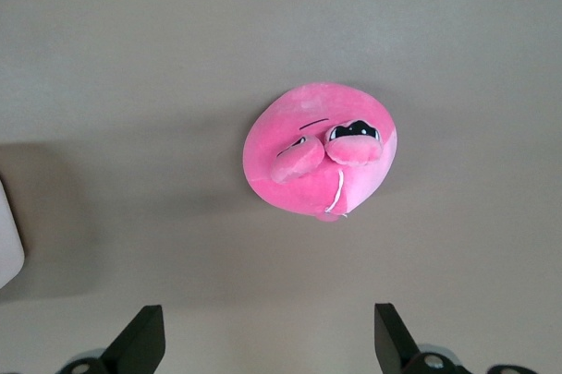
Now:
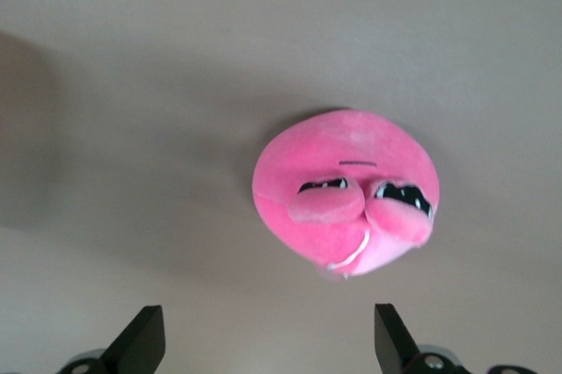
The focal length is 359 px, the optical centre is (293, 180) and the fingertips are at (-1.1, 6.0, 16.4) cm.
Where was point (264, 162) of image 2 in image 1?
[246, 154]
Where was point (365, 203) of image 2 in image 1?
[324, 147]
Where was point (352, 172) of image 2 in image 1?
[311, 131]
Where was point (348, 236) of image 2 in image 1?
[328, 180]
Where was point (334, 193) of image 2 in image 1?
[296, 148]
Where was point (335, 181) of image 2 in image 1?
[298, 141]
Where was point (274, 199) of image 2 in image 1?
[263, 178]
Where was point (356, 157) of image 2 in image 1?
[310, 119]
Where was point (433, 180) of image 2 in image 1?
[383, 113]
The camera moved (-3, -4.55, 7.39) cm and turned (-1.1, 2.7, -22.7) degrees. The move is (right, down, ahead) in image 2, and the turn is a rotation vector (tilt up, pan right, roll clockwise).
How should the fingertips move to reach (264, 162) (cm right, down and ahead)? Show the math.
Same point in image 1: (246, 154)
Lens distortion: small
With the camera's turn undone = (246, 154) rotated by (1.1, -2.7, 22.7) degrees = (244, 127)
Shift in y = 127 − 162 = -35 px
Pixels from centre = 127 − 180 = -53 px
Depth = (focal length × move down − pixels from centre × move ahead) ÷ shift = (359 × (-4.55) − (-53) × 7.39) ÷ (-35) = (-1633.45 − (-391.67)) ÷ (-35) = -1241.78 ÷ (-35) = 35.5 cm
Right of the camera = (x − centre x) × depth ÷ focal length = (264 − 293) × 35.5 ÷ 359 = -2.9 cm
Down from the camera = (y − centre y) × depth ÷ focal length = (162 − 180) × 35.5 ÷ 359 = -1.8 cm
Offset = (right, down, depth) − fingertips = (-2.9, -1.8, 35.5) − (-1.1, 6.0, 16.4) = (-1.8, -7.8, 19.1) cm
If I closed now, would that point be between the fingertips? no
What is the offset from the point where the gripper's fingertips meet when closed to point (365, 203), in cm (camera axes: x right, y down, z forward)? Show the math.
Same point in image 1: (324, 147)
Lens distortion: small
With the camera's turn undone = (324, 147) rotated by (1.1, -2.7, 22.7) degrees = (319, 152)
Shift in y = 152 − 203 = -51 px
Pixels from centre = 152 − 180 = -28 px
Depth = (focal length × move down − pixels from centre × move ahead) ÷ shift = (359 × (-4.55) − (-28) × 7.39) ÷ (-51) = (-1633.45 − (-206.92)) ÷ (-51) = -1426.53 ÷ (-51) = 28.0 cm
Right of the camera = (x − centre x) × depth ÷ focal length = (365 − 293) × 28.0 ÷ 359 = 5.6 cm
Down from the camera = (y − centre y) × depth ÷ focal length = (203 − 180) × 28.0 ÷ 359 = 1.8 cm
Offset = (right, down, depth) − fingertips = (5.6, 1.8, 28.0) − (-1.1, 6.0, 16.4) = (6.7, -4.2, 11.6) cm
If I closed now, would that point be between the fingertips? no
